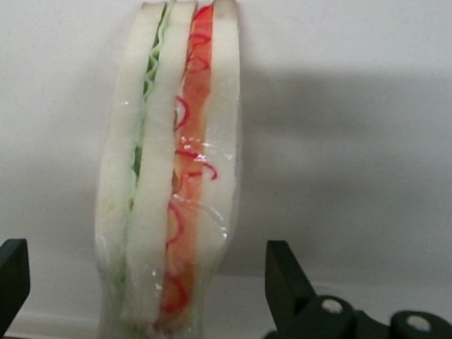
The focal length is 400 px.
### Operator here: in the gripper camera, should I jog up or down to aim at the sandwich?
Up

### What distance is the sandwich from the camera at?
14cm

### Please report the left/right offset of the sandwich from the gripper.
Right: 1cm

